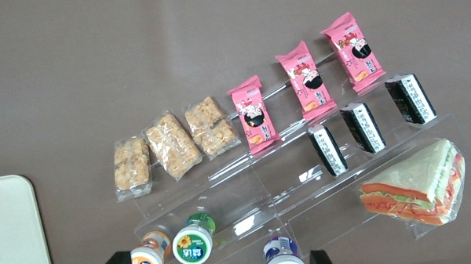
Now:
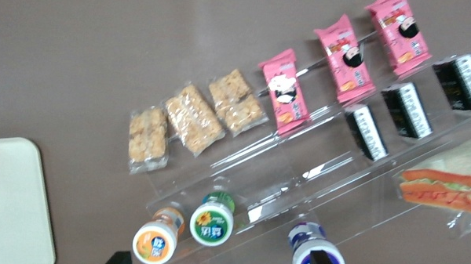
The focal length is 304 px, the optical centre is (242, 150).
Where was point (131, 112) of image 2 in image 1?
[115, 143]
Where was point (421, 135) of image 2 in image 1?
[376, 150]
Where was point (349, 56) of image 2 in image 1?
[309, 79]
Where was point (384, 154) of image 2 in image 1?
[344, 170]
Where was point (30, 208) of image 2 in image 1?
[28, 240]
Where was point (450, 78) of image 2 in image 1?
[399, 96]
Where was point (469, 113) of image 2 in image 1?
[419, 125]
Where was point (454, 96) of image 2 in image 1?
[404, 111]
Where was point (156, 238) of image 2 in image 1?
[143, 263]
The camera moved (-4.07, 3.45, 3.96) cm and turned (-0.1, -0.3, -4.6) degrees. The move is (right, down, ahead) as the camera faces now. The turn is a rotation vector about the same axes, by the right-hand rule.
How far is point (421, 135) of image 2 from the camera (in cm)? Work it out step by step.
In image 1: (376, 150)
Lens distortion: small
Without the rotation = (376, 150) rotated by (0.1, 0.3, 4.6) degrees = (377, 160)
Parallax in x = 377 - 421 = -44 px
Pixels from centre = 377 - 242 = 135 px
Depth = (focal length × move right - pixels from centre × move ahead) / parallax = (304 × (-4.07) - 135 × 3.96) / (-44) = (-1237.28 - 534.6) / (-44) = -1771.88 / (-44) = 40.3 cm
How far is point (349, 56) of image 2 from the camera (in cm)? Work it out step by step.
In image 1: (309, 79)
Lens distortion: small
Without the rotation = (309, 79) rotated by (0.1, 0.3, 4.6) degrees = (316, 84)
Parallax in x = 316 - 349 = -33 px
Pixels from centre = 316 - 242 = 74 px
Depth = (focal length × move right - pixels from centre × move ahead) / parallax = (304 × (-4.07) - 74 × 3.96) / (-33) = (-1237.28 - 293.04) / (-33) = -1530.32 / (-33) = 46.4 cm
